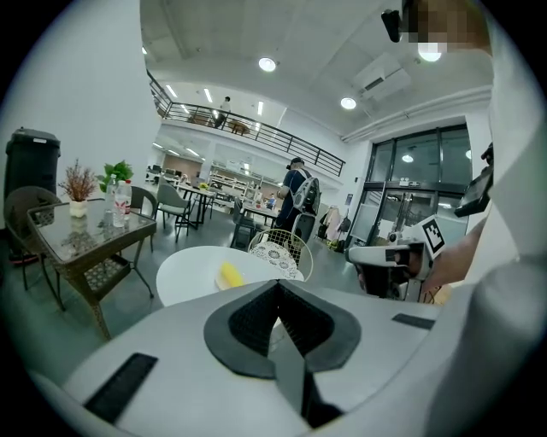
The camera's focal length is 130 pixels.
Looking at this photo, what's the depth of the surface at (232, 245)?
2.18m
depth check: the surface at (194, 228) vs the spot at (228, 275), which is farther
the surface at (194, 228)
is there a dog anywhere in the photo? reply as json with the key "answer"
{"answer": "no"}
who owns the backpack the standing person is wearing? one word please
unknown
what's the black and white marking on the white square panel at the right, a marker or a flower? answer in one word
marker
